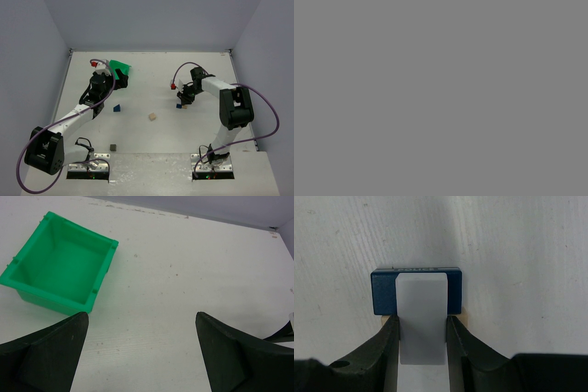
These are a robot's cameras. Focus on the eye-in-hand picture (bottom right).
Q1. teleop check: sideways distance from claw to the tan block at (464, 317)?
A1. 27 mm right.

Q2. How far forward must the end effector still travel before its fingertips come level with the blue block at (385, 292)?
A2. About 11 mm.

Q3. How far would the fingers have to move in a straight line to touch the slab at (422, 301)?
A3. About 14 mm.

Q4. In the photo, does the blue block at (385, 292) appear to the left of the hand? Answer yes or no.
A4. Yes.

